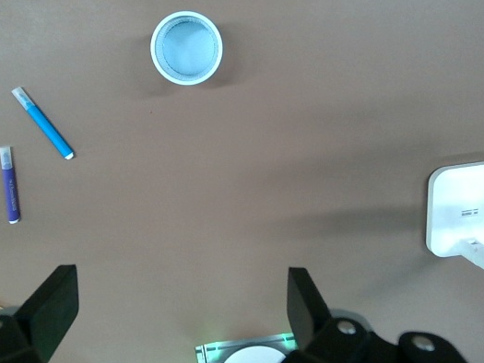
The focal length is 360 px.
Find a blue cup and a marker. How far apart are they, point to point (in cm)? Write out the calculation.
Blue cup: at (186, 42), depth ≈ 53.2 cm
Marker: at (33, 110), depth ≈ 54.6 cm
Gap in the image plane ≈ 25.6 cm
Depth gap = 54.6 - 53.2 = 1.4 cm
Straight-line distance = √(gap in the image plane² + depth gap²) = √(25.6² + 1.4²) = 25.6 cm
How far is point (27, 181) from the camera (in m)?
0.584
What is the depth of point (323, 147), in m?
0.586
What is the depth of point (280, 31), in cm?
53.5
